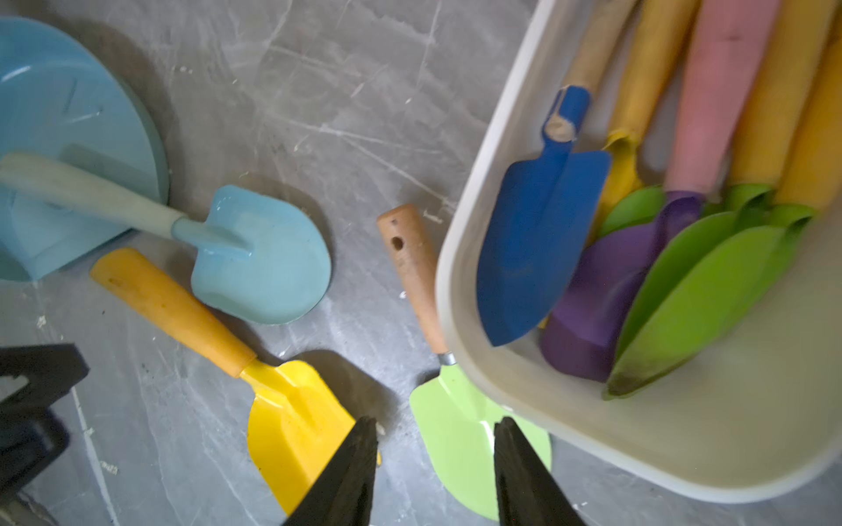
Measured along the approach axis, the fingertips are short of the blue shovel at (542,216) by 8cm.
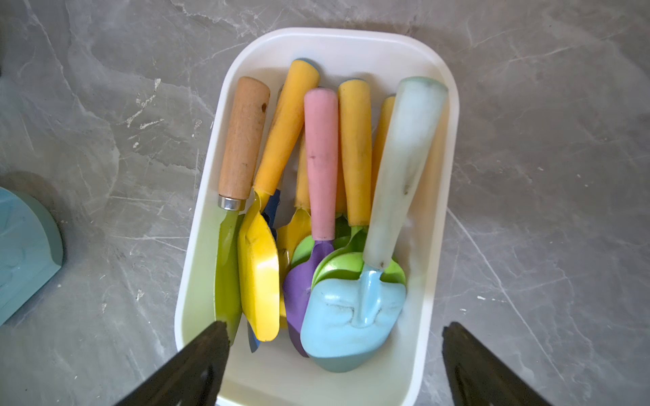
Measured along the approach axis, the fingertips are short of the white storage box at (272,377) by 4cm.
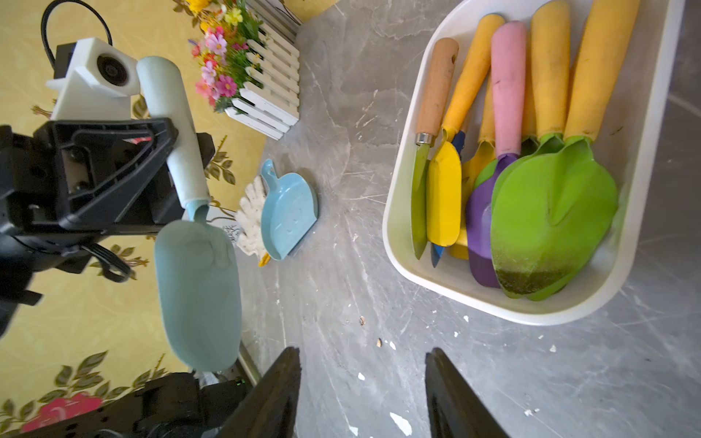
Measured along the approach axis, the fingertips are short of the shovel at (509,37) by 18cm.
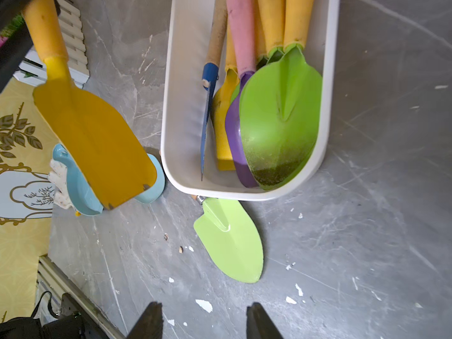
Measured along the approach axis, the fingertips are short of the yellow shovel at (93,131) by 9cm.
